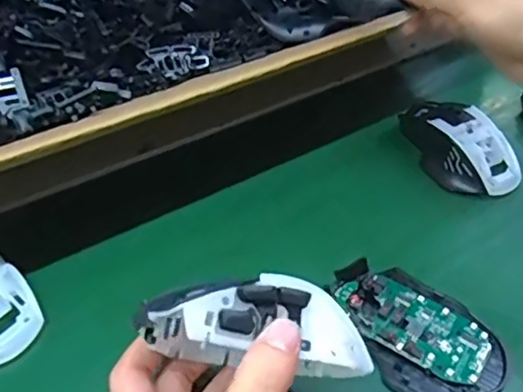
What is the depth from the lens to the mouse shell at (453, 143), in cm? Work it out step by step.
Edge pixels: (398, 115), (518, 185)
Real span parallel to the image plane ≈ 11.6 cm
Span in the image = sqrt((518 - 398)^2 + (185 - 115)^2) = 139 px
Focal length ≈ 600 px
Distance = focal length * real span / span in the image = 600 * 11.6 / 139 = 50.1 cm
